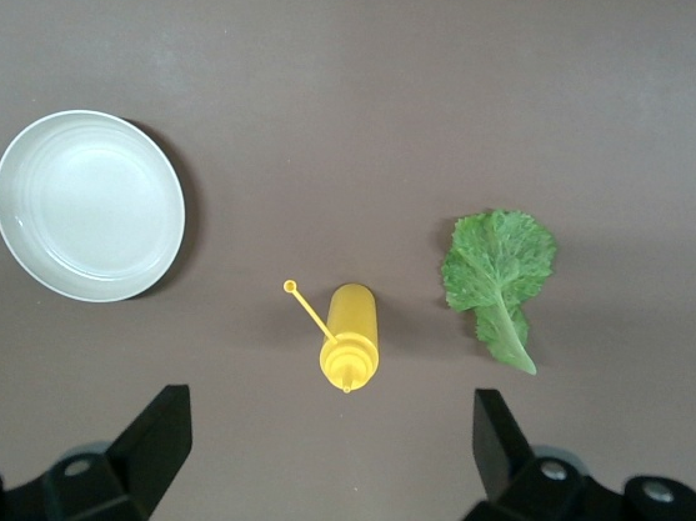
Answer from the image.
Operator: If the robot was trying to centre the leaf, did its aim overshoot to the left?
Robot: yes
Operator: Turning the photo upside down by spinning it 180 degrees, on which side would the leaf appear, left or right?
Robot: left
